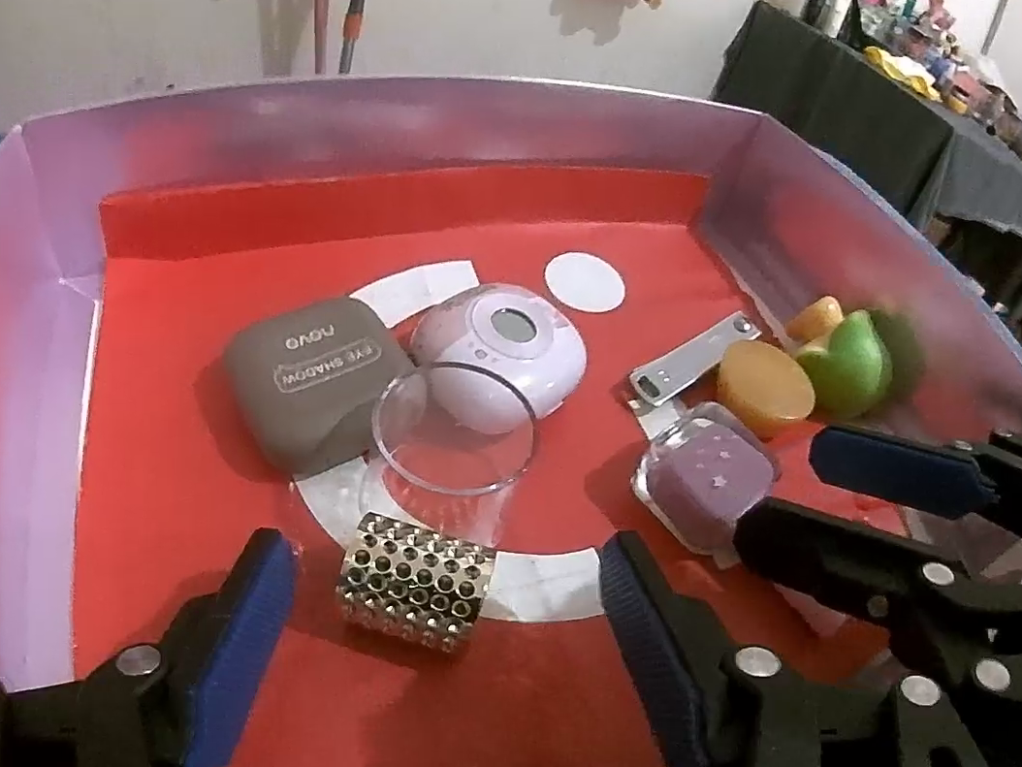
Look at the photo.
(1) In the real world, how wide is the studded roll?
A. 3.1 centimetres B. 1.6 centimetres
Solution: A
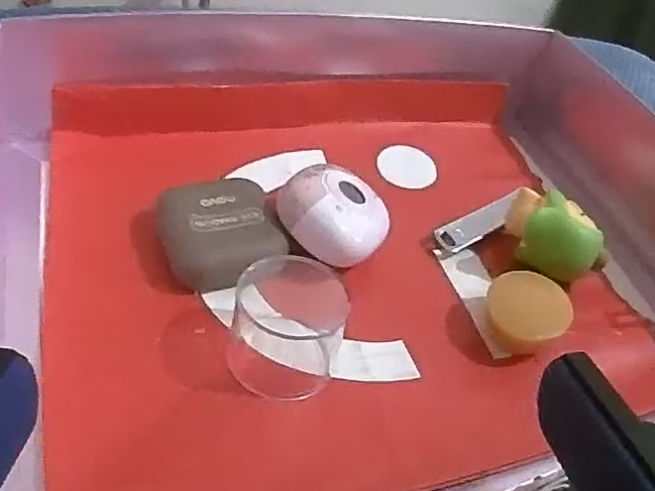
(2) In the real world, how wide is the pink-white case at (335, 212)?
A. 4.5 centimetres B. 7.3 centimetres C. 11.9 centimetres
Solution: A
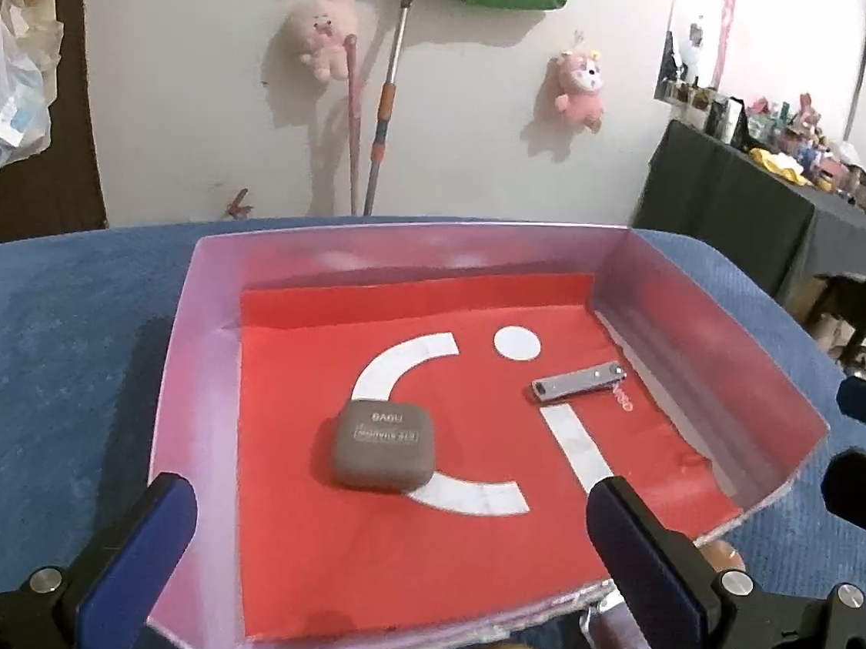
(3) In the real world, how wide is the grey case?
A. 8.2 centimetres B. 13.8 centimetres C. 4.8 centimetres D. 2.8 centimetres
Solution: C
